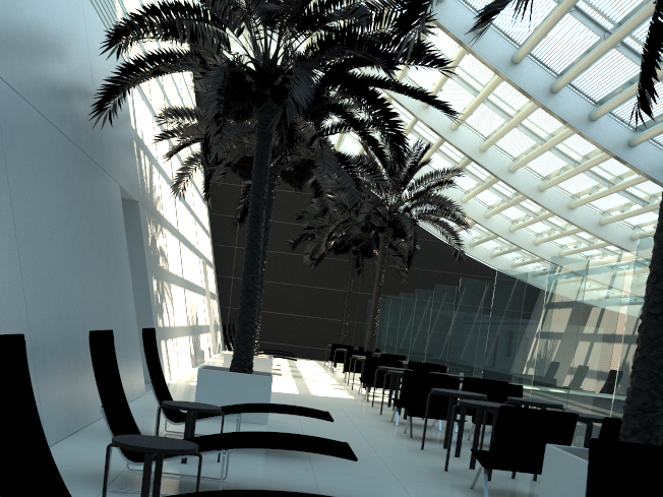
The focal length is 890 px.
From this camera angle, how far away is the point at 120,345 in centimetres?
1225

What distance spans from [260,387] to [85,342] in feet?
8.46

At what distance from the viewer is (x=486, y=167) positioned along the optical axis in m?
24.9

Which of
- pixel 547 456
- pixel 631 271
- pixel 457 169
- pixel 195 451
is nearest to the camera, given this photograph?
pixel 195 451

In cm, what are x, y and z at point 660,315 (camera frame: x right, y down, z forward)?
(244, 50, 671)

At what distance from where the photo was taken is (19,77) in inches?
349

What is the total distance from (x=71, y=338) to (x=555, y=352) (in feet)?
20.7

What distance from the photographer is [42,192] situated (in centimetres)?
905

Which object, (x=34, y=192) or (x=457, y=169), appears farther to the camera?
(x=457, y=169)

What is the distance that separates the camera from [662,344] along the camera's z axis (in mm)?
6673

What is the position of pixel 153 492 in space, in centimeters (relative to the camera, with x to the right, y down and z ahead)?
(-122, 164, 581)

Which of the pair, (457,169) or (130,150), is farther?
(457,169)

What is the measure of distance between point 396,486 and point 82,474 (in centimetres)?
286

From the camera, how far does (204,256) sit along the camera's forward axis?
3153 cm

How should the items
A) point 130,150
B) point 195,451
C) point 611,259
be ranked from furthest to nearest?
1. point 130,150
2. point 611,259
3. point 195,451

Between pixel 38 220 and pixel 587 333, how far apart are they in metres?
6.91

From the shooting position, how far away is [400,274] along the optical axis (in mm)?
33670

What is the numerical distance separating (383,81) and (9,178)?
598cm

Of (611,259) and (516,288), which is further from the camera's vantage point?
(516,288)

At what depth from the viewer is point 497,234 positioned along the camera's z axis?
30.9 meters

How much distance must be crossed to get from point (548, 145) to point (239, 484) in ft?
52.9

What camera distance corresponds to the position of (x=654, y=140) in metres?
19.0

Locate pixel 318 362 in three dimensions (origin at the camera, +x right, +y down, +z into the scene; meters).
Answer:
(-0.50, 4.47, 35.09)
